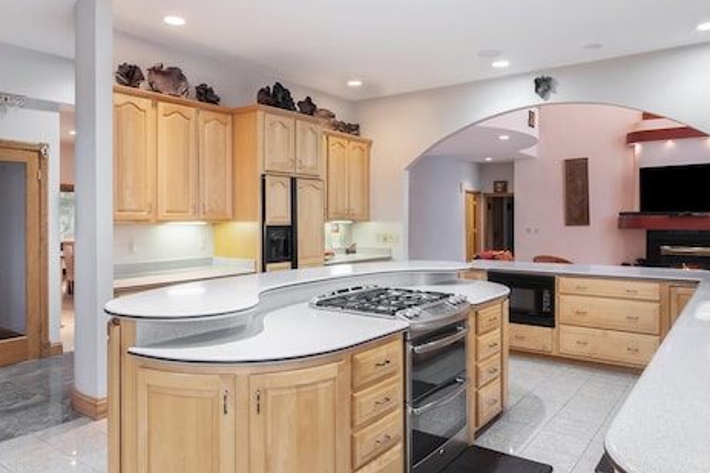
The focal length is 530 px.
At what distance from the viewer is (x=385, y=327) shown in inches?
95.8

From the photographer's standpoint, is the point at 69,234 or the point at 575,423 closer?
the point at 575,423

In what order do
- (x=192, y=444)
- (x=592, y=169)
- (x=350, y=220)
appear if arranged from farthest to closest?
1. (x=592, y=169)
2. (x=350, y=220)
3. (x=192, y=444)

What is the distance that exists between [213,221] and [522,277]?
3040 millimetres

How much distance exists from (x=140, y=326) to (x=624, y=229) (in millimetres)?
9583

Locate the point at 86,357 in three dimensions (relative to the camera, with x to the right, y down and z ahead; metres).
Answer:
(-1.91, 0.85, 3.70)

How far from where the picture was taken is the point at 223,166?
5037 mm

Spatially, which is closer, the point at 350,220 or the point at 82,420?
the point at 82,420

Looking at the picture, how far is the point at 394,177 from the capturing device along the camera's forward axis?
6.77 m

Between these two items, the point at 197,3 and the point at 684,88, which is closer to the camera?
the point at 197,3

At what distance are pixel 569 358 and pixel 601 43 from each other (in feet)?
9.46

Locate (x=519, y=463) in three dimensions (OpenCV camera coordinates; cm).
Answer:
(92, 126, 305)

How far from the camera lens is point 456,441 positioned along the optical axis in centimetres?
304

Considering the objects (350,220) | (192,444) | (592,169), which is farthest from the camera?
(592,169)

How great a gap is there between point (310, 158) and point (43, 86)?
8.76ft

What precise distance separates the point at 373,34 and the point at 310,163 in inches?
64.9

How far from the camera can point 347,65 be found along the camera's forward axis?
5.41m

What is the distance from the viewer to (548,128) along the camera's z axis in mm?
10496

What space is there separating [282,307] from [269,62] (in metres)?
3.26

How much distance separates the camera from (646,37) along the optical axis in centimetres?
462

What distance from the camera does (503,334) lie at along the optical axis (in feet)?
12.0

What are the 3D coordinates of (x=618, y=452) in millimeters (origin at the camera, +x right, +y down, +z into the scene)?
(572, 467, 1193)

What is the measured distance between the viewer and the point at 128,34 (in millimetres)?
4445
